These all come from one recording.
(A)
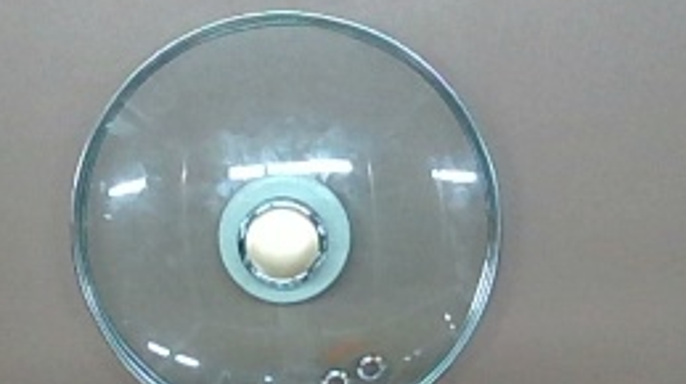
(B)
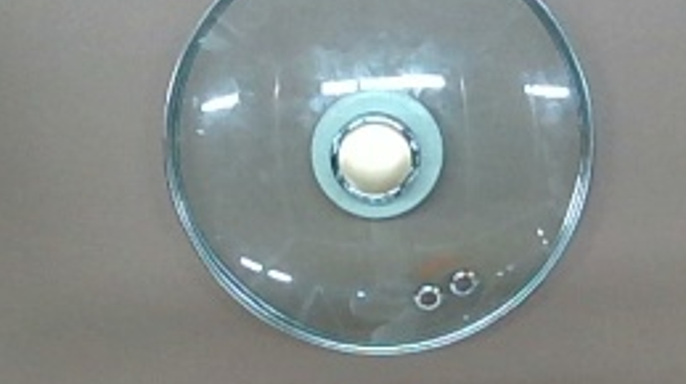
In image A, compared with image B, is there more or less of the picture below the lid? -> less
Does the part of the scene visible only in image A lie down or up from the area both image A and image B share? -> up
